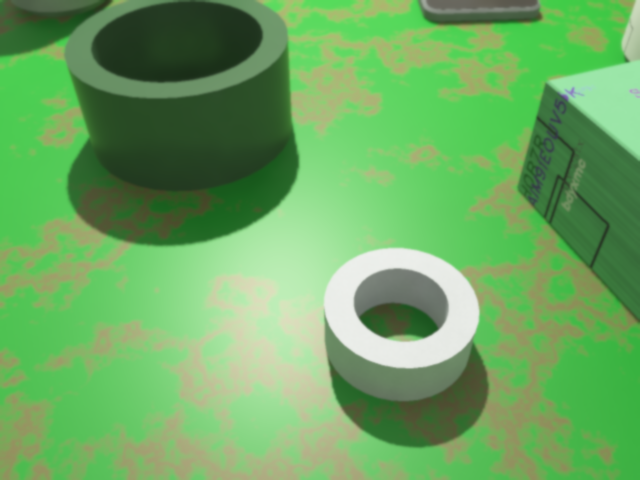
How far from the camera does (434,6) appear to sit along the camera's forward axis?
39.7cm

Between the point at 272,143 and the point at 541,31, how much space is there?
0.658ft

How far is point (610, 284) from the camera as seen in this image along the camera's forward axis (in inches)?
9.55

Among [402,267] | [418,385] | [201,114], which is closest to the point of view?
[418,385]

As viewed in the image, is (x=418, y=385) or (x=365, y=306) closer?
(x=418, y=385)

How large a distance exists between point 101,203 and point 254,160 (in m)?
0.070

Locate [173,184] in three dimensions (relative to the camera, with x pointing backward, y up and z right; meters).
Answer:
(-0.284, 0.024, -0.065)

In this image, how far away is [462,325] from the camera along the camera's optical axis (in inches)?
8.21

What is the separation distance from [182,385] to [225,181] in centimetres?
10.5

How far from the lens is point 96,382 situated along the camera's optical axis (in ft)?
0.711

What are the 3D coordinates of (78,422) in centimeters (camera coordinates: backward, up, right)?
(-20.6, -5.8, -7.7)

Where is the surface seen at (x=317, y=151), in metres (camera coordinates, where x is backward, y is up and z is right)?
(-0.307, 0.042, -0.001)

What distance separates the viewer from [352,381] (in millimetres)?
213

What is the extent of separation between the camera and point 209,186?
0.287 meters

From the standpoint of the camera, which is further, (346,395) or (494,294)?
(494,294)

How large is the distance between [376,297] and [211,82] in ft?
0.360

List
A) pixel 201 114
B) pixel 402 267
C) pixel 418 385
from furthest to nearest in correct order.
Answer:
pixel 201 114 > pixel 402 267 > pixel 418 385

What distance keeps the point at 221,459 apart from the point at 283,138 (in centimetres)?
15.8

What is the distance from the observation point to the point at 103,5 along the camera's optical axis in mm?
421

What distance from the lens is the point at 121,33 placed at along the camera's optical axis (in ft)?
1.013

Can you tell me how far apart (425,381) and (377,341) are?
2.0 centimetres

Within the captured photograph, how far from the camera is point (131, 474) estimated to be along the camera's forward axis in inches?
7.62

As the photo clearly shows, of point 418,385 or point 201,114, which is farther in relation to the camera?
point 201,114
